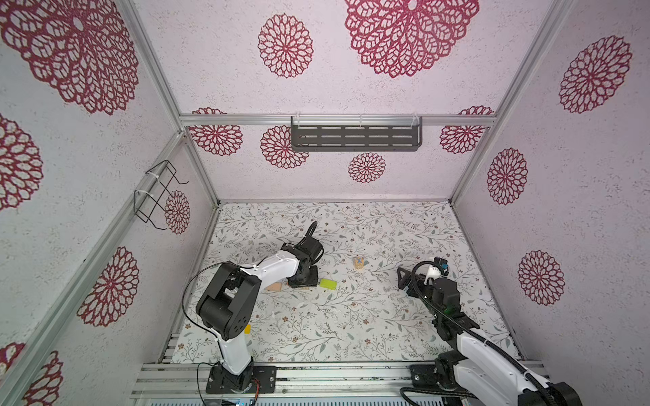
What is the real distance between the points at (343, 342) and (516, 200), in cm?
78.5
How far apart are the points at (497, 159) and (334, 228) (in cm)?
70.7
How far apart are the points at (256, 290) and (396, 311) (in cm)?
58.5
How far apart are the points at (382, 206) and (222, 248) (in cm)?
75.8
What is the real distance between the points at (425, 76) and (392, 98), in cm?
11.9
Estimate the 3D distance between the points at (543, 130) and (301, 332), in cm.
99.9
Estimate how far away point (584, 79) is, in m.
0.66
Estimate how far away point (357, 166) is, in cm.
114.2
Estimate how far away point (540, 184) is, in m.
0.80
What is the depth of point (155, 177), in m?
0.79
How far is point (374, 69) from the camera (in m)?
0.83
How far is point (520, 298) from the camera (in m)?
0.87
